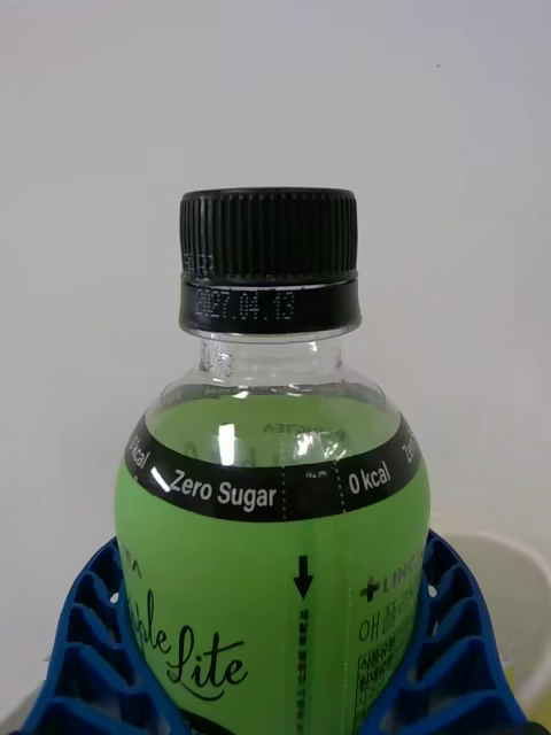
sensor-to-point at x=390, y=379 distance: 34.3 centimetres
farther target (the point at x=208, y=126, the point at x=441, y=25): The point at x=208, y=126
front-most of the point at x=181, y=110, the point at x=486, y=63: The point at x=486, y=63
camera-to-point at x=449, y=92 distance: 29.8 centimetres
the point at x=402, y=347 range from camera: 33.6 centimetres
